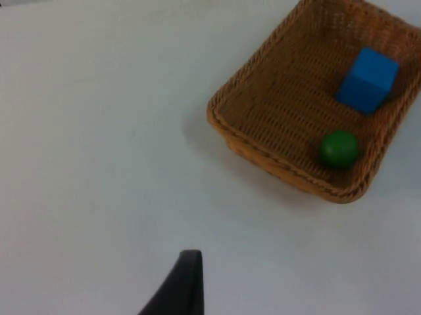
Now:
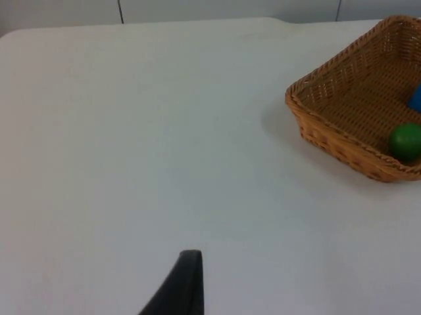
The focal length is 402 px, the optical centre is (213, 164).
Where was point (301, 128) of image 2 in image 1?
[227, 141]
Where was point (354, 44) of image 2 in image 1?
[277, 33]
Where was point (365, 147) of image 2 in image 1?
[296, 172]
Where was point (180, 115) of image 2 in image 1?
[88, 134]
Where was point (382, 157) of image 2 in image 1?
[314, 181]
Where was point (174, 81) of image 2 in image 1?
[75, 86]
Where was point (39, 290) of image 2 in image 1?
out of view
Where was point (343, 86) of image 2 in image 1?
[268, 81]
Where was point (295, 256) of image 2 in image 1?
[232, 299]
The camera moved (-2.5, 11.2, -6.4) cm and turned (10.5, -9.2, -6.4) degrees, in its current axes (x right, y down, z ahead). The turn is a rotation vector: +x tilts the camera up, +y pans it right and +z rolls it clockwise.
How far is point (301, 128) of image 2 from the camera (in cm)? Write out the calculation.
In image 1: (227, 141)
Lens distortion: small
Without the rotation = (227, 141) rotated by (-10.5, 9.2, 6.4) degrees = (291, 221)
Shift in y = 221 − 128 = 93 px
Pixels from centre = 221 − 164 = 57 px
Depth = (focal length × move down − pixels from centre × move ahead) / shift = (402 × 11.2 − 57 × (-6.4)) / 93 = (4502.4 − (-364.8)) / 93 = 4867.2 / 93 = 52.3 cm
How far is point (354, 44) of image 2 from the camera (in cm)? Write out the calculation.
In image 1: (277, 33)
Lens distortion: small
Without the rotation = (277, 33) rotated by (-10.5, 9.2, 6.4) degrees = (352, 118)
Shift in y = 118 − 44 = 74 px
Pixels from centre = 118 − 164 = -46 px
Depth = (focal length × move down − pixels from centre × move ahead) / shift = (402 × 11.2 − (-46) × (-6.4)) / 74 = (4502.4 − 294.4) / 74 = 4208 / 74 = 56.9 cm
